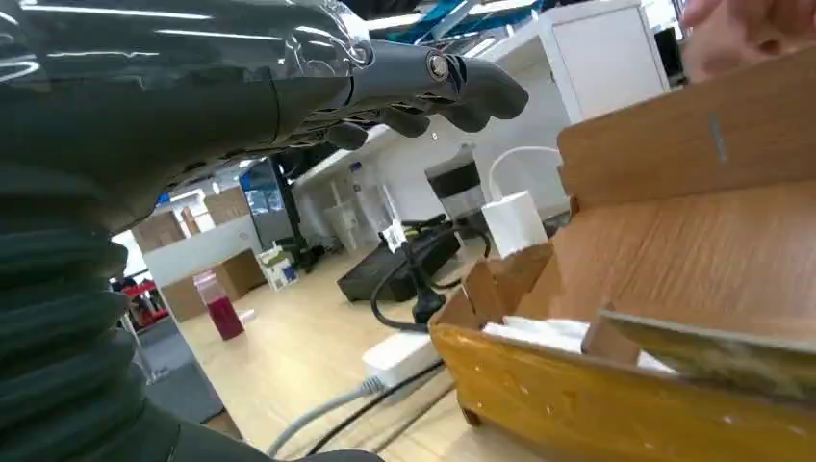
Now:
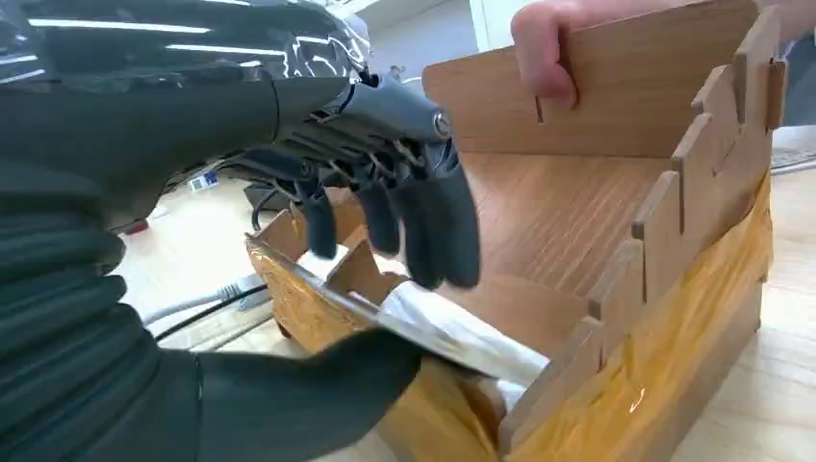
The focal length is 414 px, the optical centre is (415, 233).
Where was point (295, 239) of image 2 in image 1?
[471, 318]
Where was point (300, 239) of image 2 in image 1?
[475, 318]
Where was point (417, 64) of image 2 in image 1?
[485, 140]
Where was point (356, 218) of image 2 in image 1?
[520, 289]
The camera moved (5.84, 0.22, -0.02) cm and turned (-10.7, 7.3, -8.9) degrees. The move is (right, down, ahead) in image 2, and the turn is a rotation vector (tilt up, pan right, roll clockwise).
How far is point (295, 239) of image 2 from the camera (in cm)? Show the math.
In image 1: (471, 318)
Lens distortion: small
Without the rotation = (471, 318) rotated by (10.7, -7.3, 8.9) degrees = (410, 243)
Shift in x = 410 - 295 = 115 px
Pixels from centre = 410 - 415 = -5 px
Depth = (focal length · move right - pixels from centre · move ahead) / shift = (414 · 5.84 - (-5) · (-0.02)) / 115 = (2417.76 - 0.1) / 115 = 2417.66 / 115 = 21.0 cm
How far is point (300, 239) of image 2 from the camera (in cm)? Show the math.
In image 1: (475, 318)
Lens distortion: small
Without the rotation = (475, 318) rotated by (10.7, -7.3, 8.9) degrees = (414, 243)
Shift in x = 414 - 300 = 114 px
Pixels from centre = 414 - 415 = -1 px
Depth = (focal length · move right - pixels from centre · move ahead) / shift = (414 · 5.84 - (-1) · (-0.02)) / 114 = (2417.76 - 0.02) / 114 = 2417.74 / 114 = 21.2 cm
